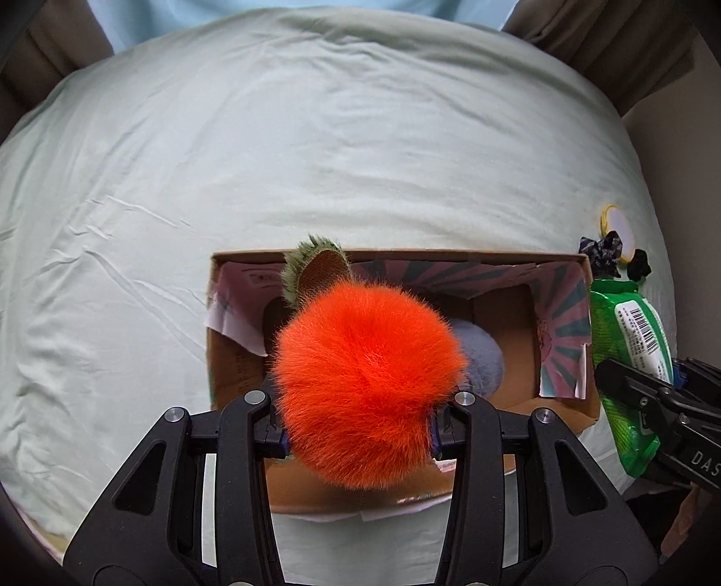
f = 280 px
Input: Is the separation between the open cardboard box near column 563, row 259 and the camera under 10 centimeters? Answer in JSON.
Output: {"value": false}
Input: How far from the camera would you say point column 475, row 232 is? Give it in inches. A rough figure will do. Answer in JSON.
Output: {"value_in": 12}
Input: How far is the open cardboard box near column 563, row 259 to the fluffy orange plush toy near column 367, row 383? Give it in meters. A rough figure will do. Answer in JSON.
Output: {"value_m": 0.23}
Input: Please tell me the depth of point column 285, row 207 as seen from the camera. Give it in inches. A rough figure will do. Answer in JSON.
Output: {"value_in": 11}
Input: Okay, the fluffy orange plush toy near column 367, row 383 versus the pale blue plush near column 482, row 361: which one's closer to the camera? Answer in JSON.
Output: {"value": "fluffy orange plush toy"}
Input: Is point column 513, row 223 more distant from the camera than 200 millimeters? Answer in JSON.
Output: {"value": true}
